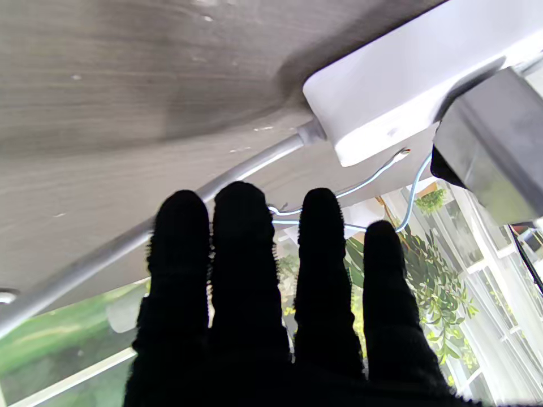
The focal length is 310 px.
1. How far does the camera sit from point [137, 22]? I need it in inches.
approximately 3.1 in
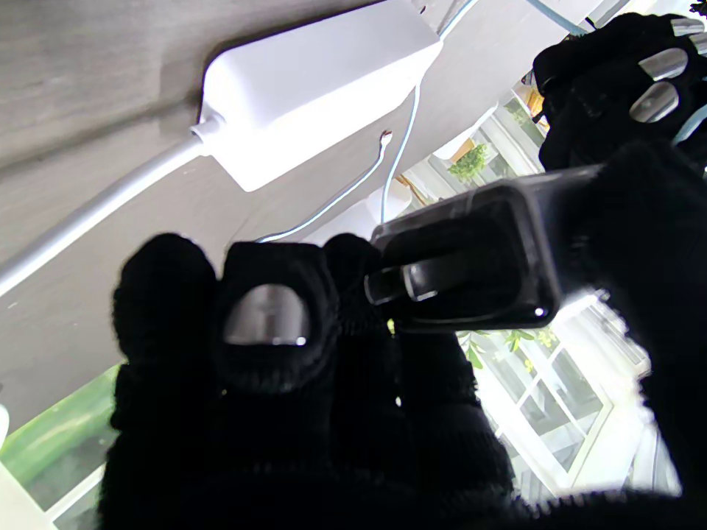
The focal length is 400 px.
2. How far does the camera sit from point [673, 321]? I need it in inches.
approximately 2.3 in
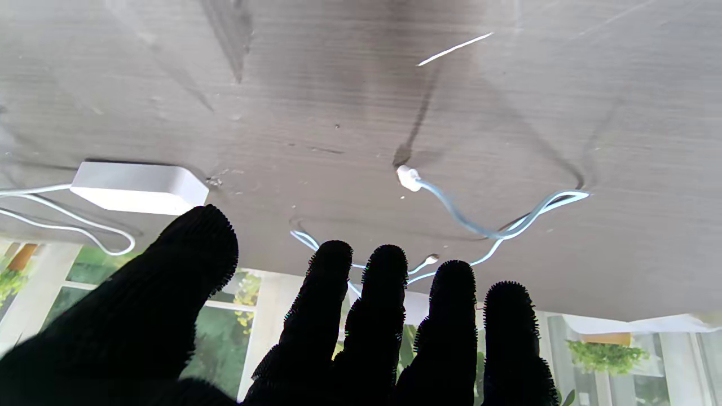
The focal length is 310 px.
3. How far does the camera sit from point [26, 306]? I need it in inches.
approximately 26.6 in
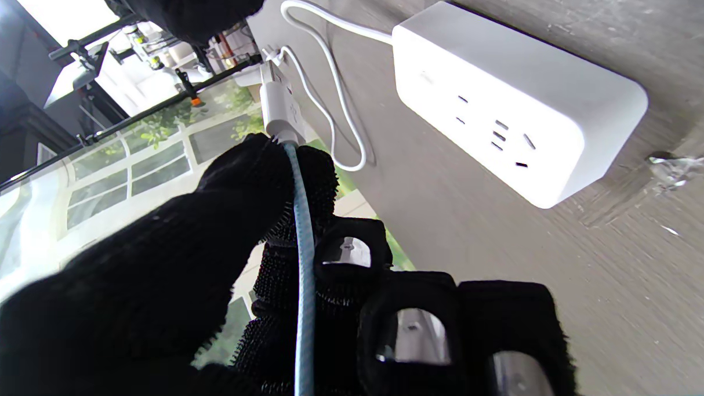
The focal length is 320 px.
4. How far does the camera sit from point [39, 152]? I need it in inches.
approximately 87.7 in
